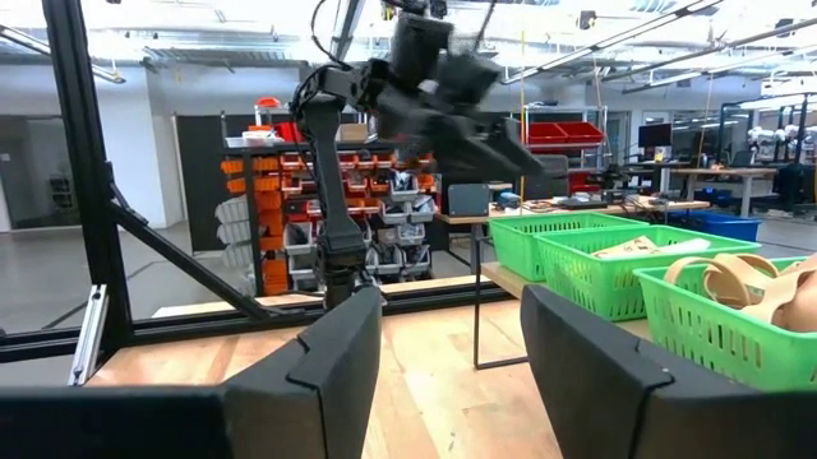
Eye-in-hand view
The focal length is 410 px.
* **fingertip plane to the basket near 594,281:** 0.202 m
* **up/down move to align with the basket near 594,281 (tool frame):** 0.099 m down
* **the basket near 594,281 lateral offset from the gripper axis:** 0.136 m right
